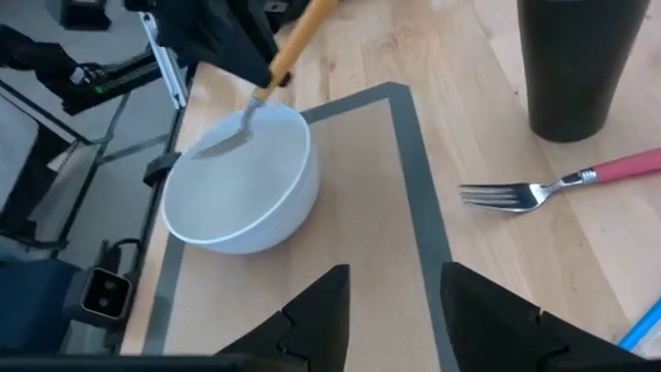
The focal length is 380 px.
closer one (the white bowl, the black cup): black cup
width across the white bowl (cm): 14.9
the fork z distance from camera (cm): 29.5
